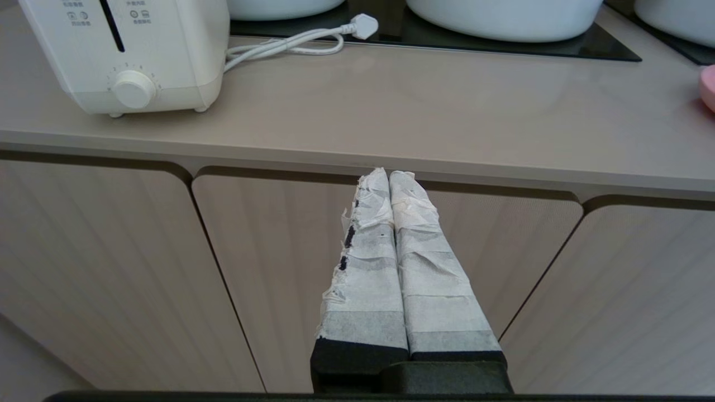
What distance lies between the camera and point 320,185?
0.362 metres

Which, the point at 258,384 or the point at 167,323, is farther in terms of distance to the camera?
the point at 258,384

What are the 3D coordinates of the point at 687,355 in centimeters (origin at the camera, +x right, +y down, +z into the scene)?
(51.3, 23.7, 56.8)

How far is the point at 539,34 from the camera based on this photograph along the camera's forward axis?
0.534 meters

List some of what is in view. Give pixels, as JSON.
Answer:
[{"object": "plate", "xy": [708, 89]}]

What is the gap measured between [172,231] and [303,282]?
16.9 centimetres

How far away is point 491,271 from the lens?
443 mm

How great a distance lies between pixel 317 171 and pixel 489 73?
0.283 meters

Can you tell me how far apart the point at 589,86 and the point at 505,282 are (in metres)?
0.274

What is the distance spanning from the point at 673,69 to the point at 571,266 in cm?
34.1

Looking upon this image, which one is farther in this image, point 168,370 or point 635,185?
point 168,370

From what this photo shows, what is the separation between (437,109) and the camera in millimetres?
406

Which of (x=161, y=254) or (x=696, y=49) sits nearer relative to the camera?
(x=161, y=254)

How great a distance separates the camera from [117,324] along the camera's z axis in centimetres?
60.4

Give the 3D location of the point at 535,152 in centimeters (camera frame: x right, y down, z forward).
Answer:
(17.3, -5.2, 35.8)

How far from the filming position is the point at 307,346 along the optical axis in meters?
0.610

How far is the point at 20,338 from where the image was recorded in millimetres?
680

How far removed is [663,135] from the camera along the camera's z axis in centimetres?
39.3
